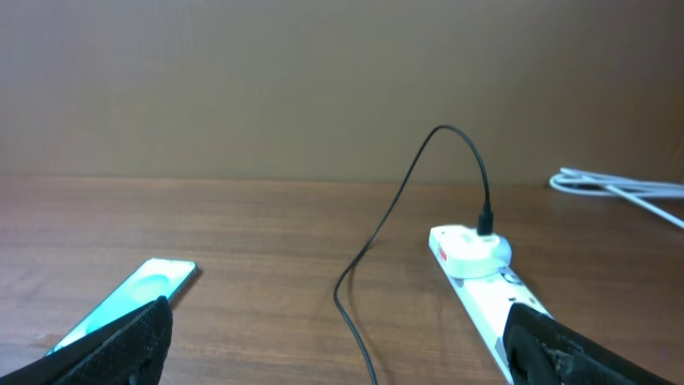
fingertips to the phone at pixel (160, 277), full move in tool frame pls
left: 0.204 m, down: 0.181 m, forward: 0.244 m
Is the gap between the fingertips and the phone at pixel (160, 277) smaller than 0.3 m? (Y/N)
N
